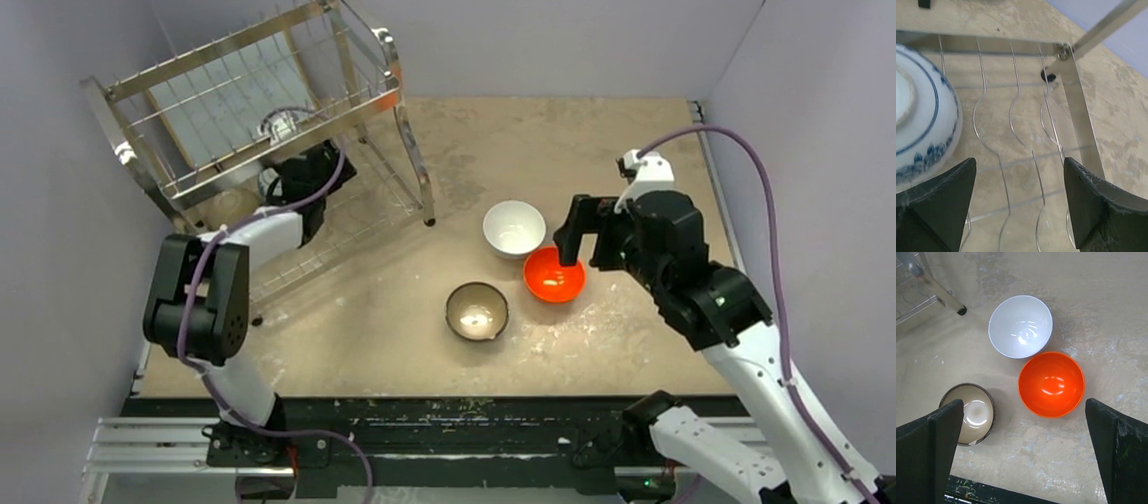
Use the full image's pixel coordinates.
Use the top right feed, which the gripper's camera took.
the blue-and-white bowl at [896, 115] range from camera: 12.2 cm
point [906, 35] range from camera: 16.7 cm
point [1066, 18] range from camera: 34.9 cm
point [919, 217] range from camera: 7.1 cm
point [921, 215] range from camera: 7.3 cm
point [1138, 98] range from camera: 38.4 cm
